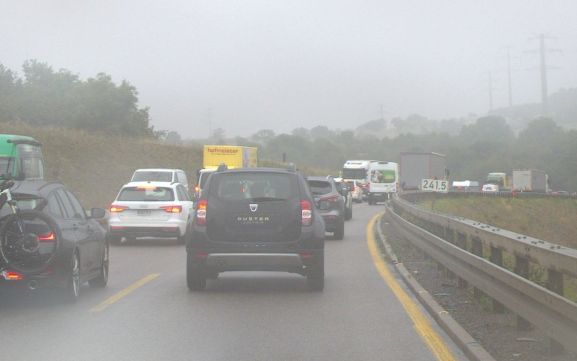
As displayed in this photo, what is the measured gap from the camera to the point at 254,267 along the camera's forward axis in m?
20.2

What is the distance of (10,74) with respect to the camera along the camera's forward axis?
670 inches

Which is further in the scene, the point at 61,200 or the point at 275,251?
the point at 275,251

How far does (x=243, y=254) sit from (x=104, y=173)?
10.9ft

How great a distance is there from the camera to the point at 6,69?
56.0 ft

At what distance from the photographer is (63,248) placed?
17151 millimetres

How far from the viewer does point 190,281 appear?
20016 millimetres

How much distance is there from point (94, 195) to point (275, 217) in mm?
3384

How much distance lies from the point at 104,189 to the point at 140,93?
1.10 meters

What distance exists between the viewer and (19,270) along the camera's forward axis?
1698cm

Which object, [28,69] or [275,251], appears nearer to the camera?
[28,69]

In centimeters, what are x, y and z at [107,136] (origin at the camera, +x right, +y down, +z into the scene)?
(-193, -47, 1717)

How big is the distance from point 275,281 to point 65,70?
4411 mm

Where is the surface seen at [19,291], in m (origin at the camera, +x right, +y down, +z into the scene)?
(-2.84, 1.17, 17.03)

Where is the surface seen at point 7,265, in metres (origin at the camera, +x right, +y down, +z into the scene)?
(-3.00, 0.90, 17.12)

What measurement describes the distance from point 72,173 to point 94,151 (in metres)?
0.33

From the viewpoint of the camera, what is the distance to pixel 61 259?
681 inches

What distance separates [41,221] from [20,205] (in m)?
0.28

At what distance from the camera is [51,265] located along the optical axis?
57.1ft

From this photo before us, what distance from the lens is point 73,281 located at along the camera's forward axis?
56.7 feet

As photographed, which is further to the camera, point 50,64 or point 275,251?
point 275,251
